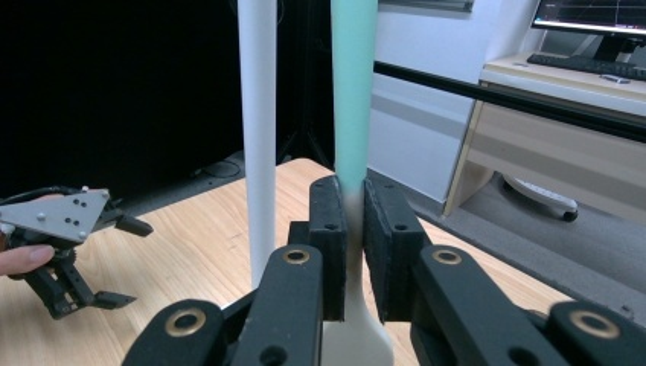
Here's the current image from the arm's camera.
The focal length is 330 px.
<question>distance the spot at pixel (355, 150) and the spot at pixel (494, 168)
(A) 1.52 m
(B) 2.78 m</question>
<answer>A</answer>
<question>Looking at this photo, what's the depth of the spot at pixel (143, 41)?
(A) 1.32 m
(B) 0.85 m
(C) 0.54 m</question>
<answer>A</answer>
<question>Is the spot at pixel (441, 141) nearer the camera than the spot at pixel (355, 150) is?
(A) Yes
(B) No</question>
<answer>B</answer>
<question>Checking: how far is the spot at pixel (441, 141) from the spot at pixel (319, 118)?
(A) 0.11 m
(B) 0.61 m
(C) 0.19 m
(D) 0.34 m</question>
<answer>B</answer>
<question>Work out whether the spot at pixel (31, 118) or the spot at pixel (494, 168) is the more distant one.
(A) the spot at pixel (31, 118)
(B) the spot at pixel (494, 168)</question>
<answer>B</answer>
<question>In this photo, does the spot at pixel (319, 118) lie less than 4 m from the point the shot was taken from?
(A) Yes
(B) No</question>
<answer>A</answer>
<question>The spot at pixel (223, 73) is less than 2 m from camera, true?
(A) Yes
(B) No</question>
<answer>A</answer>
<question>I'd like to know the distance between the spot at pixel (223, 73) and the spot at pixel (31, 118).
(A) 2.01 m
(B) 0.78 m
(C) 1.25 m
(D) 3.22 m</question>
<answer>B</answer>
